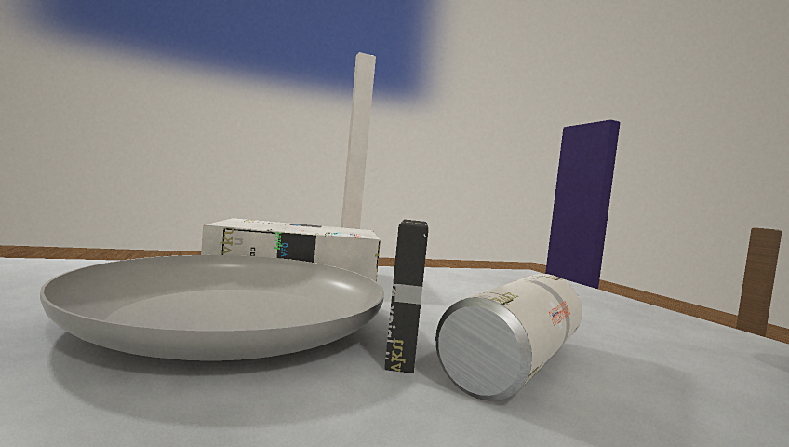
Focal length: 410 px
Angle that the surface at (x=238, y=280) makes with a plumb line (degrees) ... 62
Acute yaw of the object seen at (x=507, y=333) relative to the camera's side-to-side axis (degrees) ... 55
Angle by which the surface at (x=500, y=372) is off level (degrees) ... 90
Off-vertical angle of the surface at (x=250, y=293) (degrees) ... 89
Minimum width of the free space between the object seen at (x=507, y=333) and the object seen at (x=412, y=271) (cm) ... 1.2
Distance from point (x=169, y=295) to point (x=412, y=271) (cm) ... 21.9
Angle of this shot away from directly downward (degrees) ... 86
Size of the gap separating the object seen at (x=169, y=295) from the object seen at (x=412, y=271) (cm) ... 0.8
